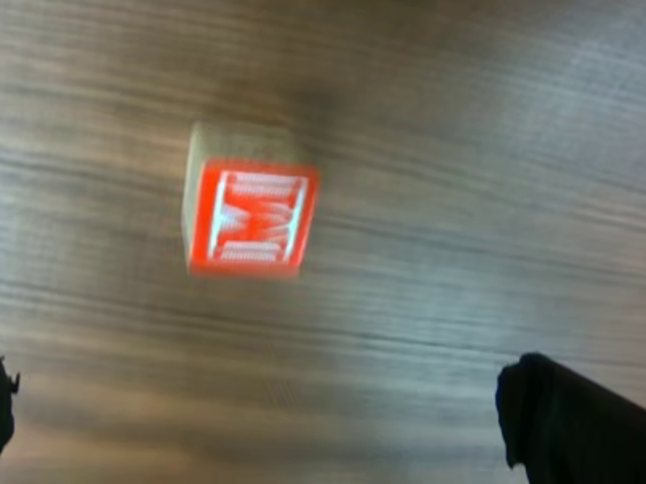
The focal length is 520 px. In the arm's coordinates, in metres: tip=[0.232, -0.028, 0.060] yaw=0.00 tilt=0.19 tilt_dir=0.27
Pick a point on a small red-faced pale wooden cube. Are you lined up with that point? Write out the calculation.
Small red-faced pale wooden cube: at (250, 181)
Where the gripper would land: (229, 263)
Offset right in the picture ≈ 0.005 m
Offset up in the picture ≈ 0.022 m
Picture right, in the arm's axes = (cos(yaw), sin(yaw)) = (cos(0.00), sin(0.00)) = (1.000, 0.000)
Picture up, in the arm's axes = (-sin(yaw), cos(yaw)) = (0.000, 1.000)
Move = offset right × picture right + offset up × picture up = 0.005 × (1.000, 0.000) + 0.022 × (0.000, 1.000) = (0.005, 0.022) m
Target = tip + move = (0.232, -0.028) + (0.005, 0.022) = (0.237, -0.006) m
Length of the move = √(0.005² + 0.022²) = 0.023 m
Lined up (within 0.02 m)? 0.023 ≥ 0.02, so no
